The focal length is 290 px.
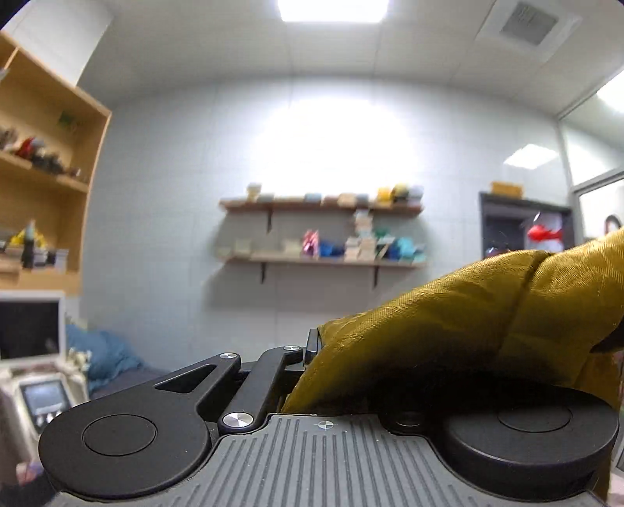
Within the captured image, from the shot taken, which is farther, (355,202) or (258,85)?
(258,85)

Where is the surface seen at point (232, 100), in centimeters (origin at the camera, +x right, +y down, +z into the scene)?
(-66.7, -124.2, 184.3)

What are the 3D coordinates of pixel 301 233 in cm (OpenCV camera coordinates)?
(-12.0, -20.0, 175.7)

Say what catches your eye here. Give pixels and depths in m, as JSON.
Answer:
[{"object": "cloth", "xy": [448, 323], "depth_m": 0.062}]

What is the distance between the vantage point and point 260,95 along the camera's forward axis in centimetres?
182.9

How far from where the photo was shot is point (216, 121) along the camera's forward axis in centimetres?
183.6

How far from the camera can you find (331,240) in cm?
174.5

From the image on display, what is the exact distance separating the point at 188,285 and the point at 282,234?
0.717 metres

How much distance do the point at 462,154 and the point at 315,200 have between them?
1.075 metres

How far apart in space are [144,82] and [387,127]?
1985mm

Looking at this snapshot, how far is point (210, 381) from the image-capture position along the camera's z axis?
78 millimetres

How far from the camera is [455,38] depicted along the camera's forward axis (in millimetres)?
1241

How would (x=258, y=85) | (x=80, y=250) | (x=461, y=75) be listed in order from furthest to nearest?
(x=258, y=85) → (x=461, y=75) → (x=80, y=250)

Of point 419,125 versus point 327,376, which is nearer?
point 327,376

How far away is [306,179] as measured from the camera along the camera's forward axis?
176.6 centimetres

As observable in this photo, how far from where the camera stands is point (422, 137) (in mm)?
1729

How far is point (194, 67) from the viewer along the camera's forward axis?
1645mm

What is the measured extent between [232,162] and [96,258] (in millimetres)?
1369
